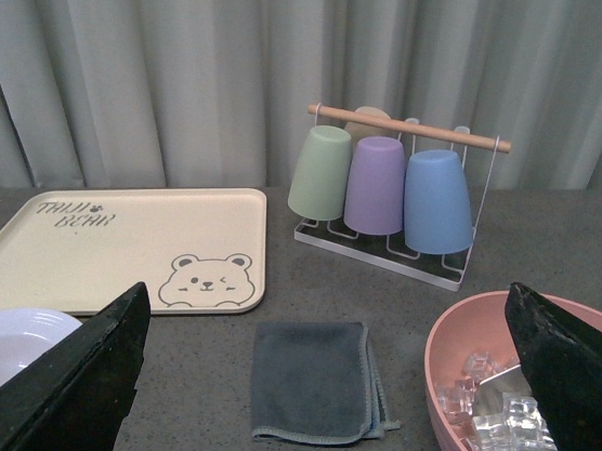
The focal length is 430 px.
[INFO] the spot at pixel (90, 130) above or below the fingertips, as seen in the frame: above
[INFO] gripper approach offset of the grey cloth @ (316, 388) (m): 0.185
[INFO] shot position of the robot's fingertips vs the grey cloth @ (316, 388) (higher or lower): higher
